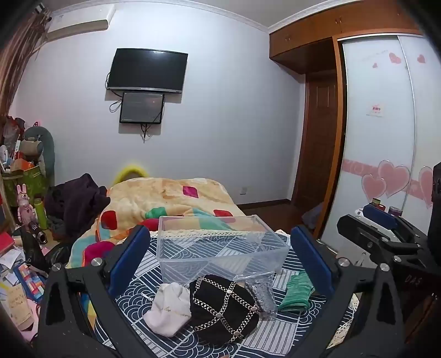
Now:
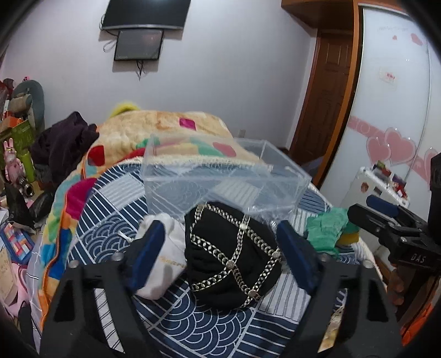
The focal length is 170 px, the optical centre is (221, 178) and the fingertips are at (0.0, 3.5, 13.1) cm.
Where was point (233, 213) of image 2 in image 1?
[223, 282]
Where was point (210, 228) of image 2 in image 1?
[206, 294]
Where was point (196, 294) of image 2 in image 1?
[198, 334]
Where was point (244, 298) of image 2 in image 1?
[230, 336]
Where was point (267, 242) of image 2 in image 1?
[247, 301]
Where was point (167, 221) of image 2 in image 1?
[177, 289]
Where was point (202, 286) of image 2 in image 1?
[200, 328]
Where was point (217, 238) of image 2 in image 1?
[210, 299]
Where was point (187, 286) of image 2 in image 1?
[192, 329]
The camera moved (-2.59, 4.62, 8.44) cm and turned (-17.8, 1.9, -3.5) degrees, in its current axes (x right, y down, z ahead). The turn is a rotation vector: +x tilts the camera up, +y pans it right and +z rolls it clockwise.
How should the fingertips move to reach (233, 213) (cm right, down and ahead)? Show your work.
Match in image 1: (223, 282)
Lens distortion: significant, but it mostly cancels in the depth
With the camera's turn undone = (223, 282) rotated by (17.8, -1.9, 3.5) degrees = (213, 219)
Shift in x = 213 - 233 = -20 px
Pixels from centre = 213 - 221 = -8 px
Depth = (focal length * move right - pixels from centre * move ahead) / shift = (170 * (-2.59) - (-8) * 8.44) / (-20) = (-440.3 - (-67.52)) / (-20) = -372.78 / (-20) = 18.6 cm
Right of the camera = (x - centre x) * depth / focal length = (233 - 221) * 18.6 / 170 = 1.3 cm
Down from the camera = (y - centre y) * depth / focal length = (213 - 178) * 18.6 / 170 = 3.8 cm
From the fingertips = (right, down, depth) - fingertips = (1.3, 3.8, 18.6) - (0.0, 3.5, 13.1) = (1.3, 0.3, 5.5) cm
Is that point where the fingertips would close? no
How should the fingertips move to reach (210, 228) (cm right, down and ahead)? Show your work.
Match in image 1: (206, 294)
Lens distortion: too large to triangulate
Depth by eye ~ 14.5 cm
Right of the camera ~ -0.9 cm
Down from the camera ~ 4.5 cm
From the fingertips = (right, down, depth) - fingertips = (-0.9, 4.5, 14.5) - (0.0, 3.5, 13.1) = (-0.9, 1.0, 1.4) cm
Is that point where the fingertips would close? maybe
